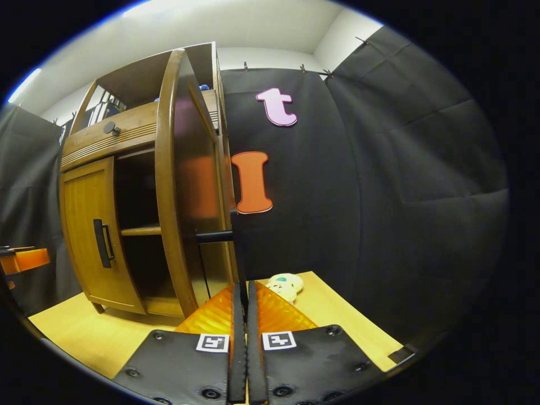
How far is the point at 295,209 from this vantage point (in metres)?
0.731

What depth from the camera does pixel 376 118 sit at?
76.4 centimetres

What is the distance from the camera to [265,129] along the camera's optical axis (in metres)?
0.746

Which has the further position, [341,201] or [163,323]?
[341,201]

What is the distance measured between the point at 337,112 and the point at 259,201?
66.7 cm

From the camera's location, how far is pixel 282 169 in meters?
0.737

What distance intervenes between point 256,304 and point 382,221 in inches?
33.48

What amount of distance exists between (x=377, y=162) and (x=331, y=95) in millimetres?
479

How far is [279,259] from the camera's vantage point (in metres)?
0.715

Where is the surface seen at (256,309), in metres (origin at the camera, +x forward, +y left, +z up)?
(0.091, 0.005, -0.072)

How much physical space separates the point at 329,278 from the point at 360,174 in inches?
21.51

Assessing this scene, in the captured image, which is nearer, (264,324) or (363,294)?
(264,324)

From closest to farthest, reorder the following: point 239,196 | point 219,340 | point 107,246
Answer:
1. point 219,340
2. point 107,246
3. point 239,196

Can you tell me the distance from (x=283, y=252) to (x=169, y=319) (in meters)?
0.515

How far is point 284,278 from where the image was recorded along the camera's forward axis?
1.704 ft

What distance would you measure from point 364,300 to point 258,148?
99.1 centimetres

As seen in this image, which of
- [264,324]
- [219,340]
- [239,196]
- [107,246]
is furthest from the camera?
[239,196]

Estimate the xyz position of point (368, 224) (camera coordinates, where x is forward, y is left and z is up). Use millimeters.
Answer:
(746, -464, -111)

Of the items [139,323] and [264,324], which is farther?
[139,323]

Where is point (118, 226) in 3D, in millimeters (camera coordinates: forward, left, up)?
(290, 327, -59)

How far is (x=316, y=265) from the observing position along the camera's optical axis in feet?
2.377

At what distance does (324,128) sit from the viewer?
77.3 cm

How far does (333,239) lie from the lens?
73.6 centimetres
